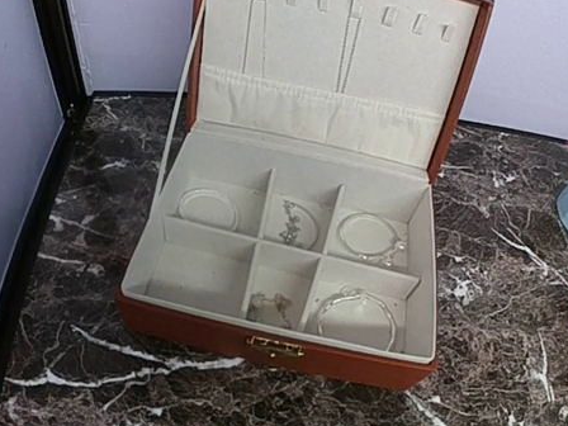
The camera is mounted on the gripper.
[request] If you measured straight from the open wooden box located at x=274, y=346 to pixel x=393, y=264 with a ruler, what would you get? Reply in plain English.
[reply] Roughly 0.153 meters in a straight line.
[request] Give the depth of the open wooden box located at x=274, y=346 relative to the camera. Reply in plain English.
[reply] I'd estimate 0.286 meters.
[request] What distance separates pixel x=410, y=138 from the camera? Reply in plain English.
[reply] That's 0.379 meters.
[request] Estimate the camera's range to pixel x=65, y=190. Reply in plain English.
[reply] Roughly 0.396 meters.
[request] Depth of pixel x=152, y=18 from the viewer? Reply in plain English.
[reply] It's roughly 0.445 meters from the lens.
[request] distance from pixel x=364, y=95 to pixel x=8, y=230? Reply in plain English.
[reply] 0.365 meters
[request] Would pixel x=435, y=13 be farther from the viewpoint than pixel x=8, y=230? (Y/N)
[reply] N
